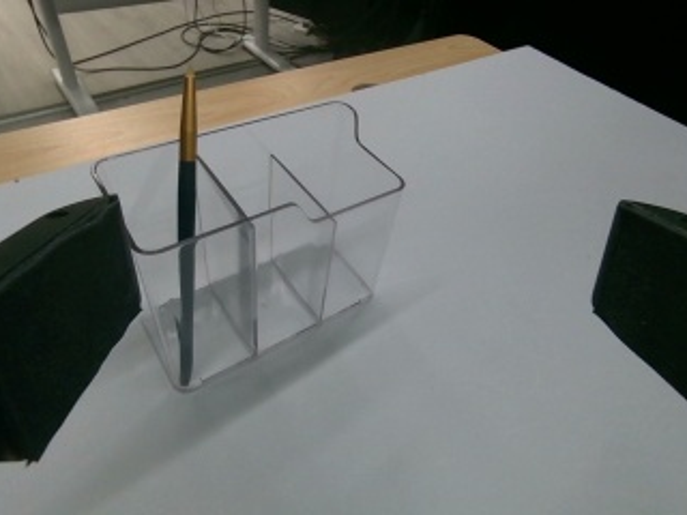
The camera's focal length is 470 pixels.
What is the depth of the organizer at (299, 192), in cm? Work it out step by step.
Actual span ≈ 11.2 cm
Opposite edges: (230, 127), (300, 333)
Span in pixels = √((300 - 230)² + (333 - 127)²) = 218 px
Distance = focal length × actual span / span in pixels = 470 × 11.2 / 218 = 24.1 cm
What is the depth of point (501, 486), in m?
0.217
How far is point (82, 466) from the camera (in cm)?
20.2
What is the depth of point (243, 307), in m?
0.210
